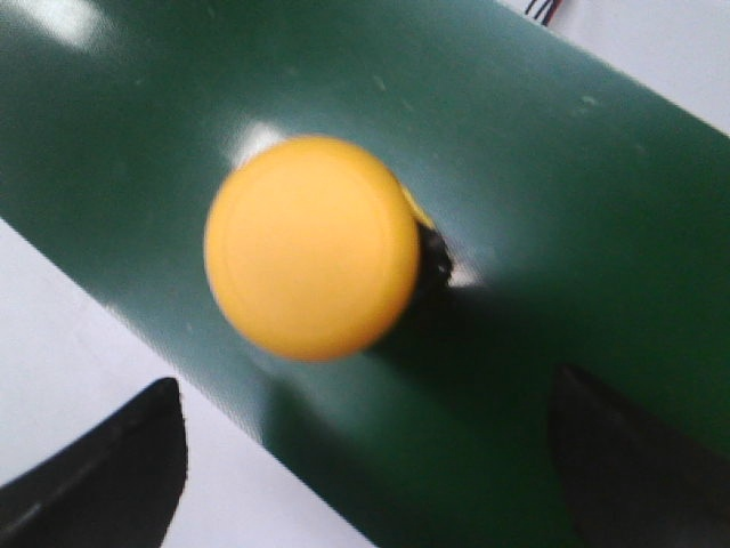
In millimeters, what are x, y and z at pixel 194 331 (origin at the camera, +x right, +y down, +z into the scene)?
(-55, 22, 177)

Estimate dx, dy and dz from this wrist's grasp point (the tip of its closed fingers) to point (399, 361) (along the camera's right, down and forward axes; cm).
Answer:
(0.9, -0.2, 4.8)

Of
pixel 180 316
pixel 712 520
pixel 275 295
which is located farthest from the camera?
pixel 180 316

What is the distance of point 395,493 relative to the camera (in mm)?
162

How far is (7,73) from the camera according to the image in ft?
0.633

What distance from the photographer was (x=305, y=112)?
17.5 centimetres

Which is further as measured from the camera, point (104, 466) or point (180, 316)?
point (180, 316)

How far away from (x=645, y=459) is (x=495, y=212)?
92 mm

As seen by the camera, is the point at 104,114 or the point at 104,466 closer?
the point at 104,466

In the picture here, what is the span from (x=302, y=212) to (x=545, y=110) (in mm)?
102

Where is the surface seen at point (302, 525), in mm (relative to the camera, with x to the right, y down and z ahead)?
(-27, 109, 234)

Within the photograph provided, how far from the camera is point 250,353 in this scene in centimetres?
17.3

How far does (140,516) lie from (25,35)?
0.175m

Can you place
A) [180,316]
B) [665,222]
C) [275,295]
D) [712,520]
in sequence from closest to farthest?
[712,520]
[275,295]
[665,222]
[180,316]

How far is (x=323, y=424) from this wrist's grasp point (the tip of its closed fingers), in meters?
0.055

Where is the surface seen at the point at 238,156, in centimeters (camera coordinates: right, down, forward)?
(-4.1, -3.3, 17.8)

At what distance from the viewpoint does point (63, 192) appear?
0.187m

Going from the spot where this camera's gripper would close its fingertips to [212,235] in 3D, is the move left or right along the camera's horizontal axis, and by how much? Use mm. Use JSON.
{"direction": "left", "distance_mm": 27}

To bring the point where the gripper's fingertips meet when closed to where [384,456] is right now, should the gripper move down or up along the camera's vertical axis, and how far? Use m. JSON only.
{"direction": "down", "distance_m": 0.025}

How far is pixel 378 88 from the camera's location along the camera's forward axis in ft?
0.562

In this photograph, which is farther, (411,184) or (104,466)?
(411,184)

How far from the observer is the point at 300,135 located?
0.175m

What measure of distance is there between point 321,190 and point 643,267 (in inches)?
4.22

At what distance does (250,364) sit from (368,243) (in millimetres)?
100

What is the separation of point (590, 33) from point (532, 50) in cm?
8.4

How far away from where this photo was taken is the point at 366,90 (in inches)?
6.77

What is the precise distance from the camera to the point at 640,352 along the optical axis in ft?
0.503
